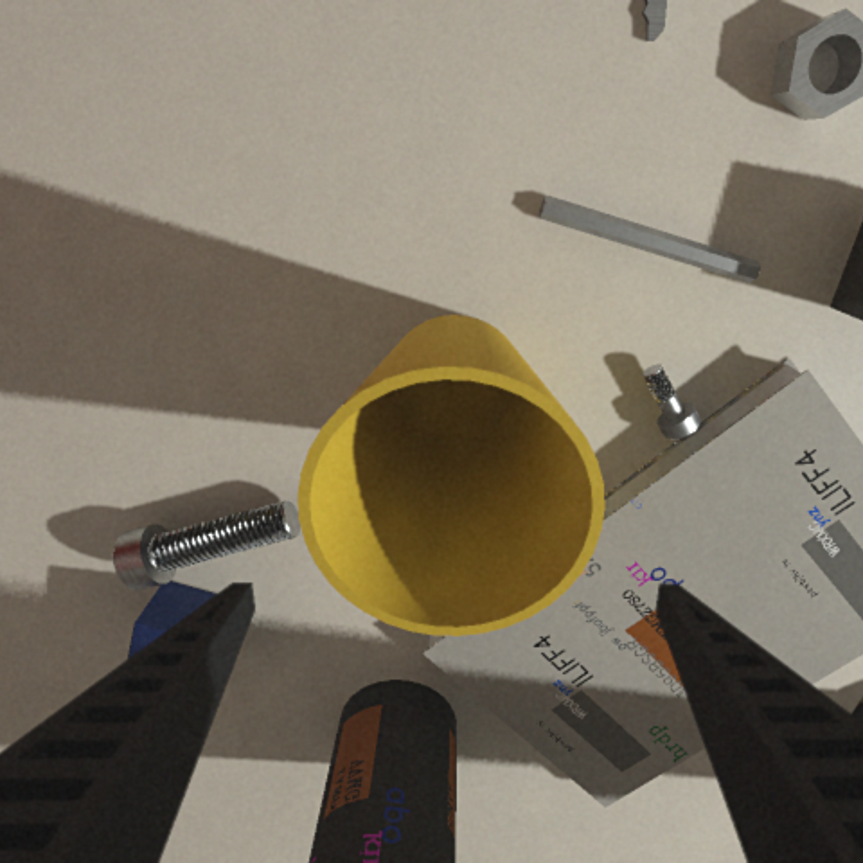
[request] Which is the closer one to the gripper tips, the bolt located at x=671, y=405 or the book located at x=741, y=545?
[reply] the bolt
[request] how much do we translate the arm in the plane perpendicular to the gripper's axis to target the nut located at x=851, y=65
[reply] 4.9 inches right / 3.8 inches up
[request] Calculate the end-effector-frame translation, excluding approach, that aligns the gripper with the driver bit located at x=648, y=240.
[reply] 2.6 inches right / 1.7 inches up
